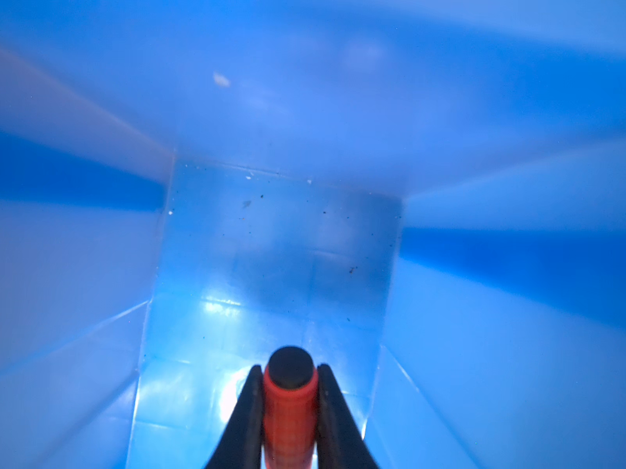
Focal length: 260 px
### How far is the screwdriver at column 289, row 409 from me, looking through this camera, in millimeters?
67 millimeters.

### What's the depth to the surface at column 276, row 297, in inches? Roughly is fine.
6 inches.

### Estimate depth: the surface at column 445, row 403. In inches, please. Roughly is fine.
4 inches.

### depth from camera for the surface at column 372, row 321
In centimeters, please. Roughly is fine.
15 centimeters.

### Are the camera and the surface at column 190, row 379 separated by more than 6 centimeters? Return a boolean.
True

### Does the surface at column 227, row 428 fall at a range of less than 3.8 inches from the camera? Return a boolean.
True

